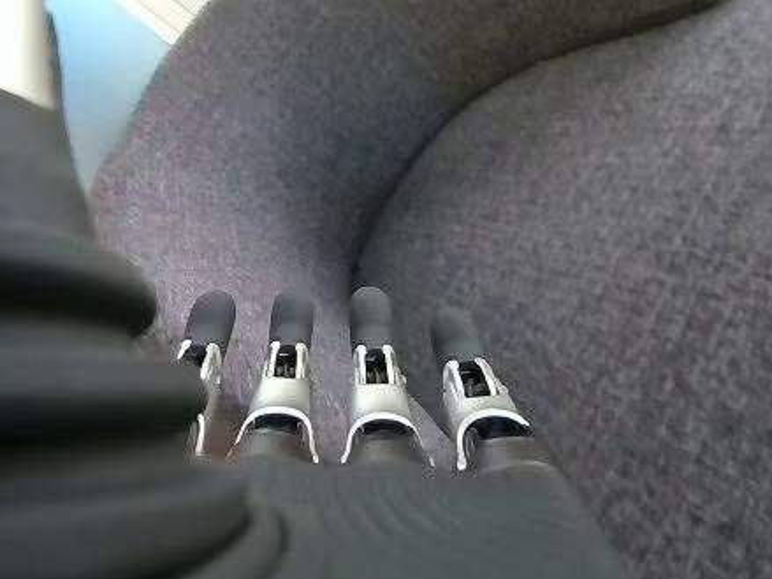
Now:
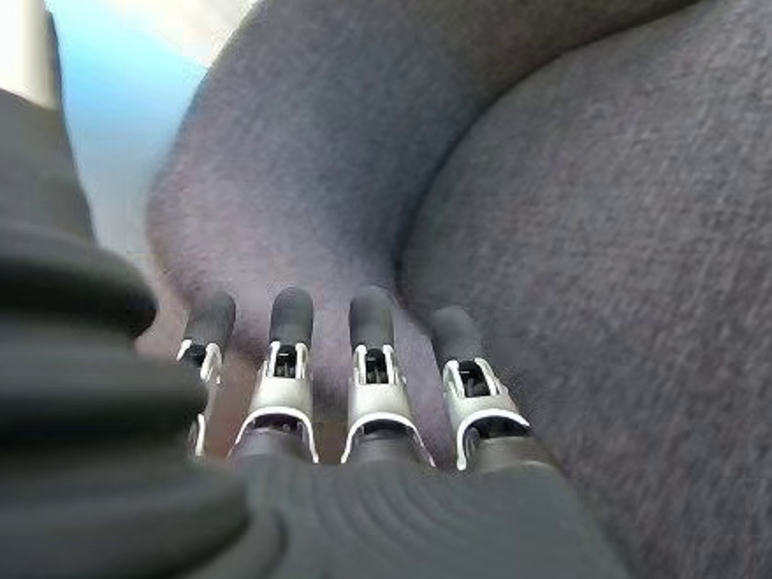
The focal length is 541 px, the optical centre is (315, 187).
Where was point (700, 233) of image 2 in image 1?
[654, 272]
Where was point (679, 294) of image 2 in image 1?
[626, 336]
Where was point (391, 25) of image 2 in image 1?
[365, 16]
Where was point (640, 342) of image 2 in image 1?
[582, 382]
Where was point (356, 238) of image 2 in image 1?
[312, 237]
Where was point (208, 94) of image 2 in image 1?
[168, 73]
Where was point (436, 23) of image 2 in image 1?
[413, 18]
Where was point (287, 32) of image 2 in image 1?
[257, 14]
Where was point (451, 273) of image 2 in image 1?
[404, 283]
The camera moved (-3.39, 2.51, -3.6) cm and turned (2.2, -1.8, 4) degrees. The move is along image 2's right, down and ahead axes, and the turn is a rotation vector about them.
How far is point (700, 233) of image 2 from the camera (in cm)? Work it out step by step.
In image 1: (654, 272)
Lens distortion: too large to triangulate
Depth by eye ≈ 44.7 cm
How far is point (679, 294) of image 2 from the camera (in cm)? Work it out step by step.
In image 1: (626, 336)
Lens distortion: too large to triangulate
Depth by eye ≈ 43.5 cm
